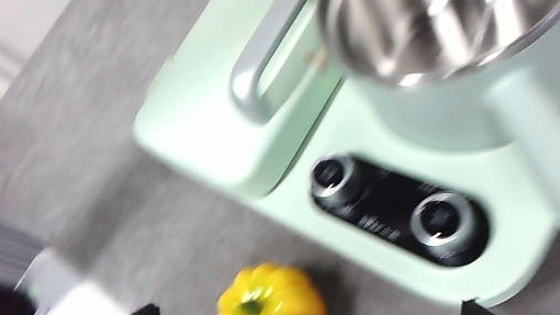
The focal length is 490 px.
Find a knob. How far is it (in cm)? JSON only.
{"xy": [444, 223], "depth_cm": 28.9}
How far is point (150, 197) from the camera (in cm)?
52.9
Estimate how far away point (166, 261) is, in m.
0.482
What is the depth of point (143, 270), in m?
0.492
